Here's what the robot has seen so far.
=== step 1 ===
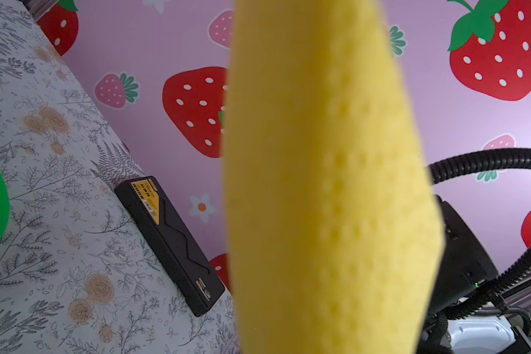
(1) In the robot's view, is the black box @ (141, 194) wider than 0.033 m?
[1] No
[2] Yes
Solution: [2] Yes
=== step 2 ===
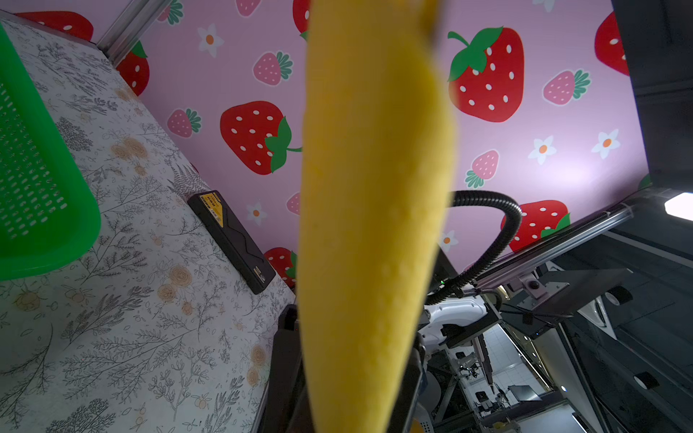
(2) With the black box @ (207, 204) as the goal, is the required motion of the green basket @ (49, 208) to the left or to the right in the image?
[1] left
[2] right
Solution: [2] right
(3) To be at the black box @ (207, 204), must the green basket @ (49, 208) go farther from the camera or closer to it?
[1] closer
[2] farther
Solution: [2] farther
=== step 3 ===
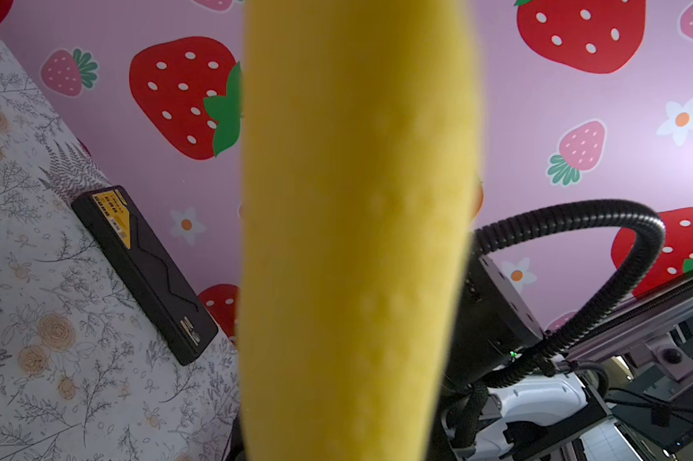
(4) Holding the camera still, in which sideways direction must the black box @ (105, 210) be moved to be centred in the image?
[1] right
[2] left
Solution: [1] right
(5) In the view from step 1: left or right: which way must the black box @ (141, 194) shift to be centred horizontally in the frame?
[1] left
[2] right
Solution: [2] right
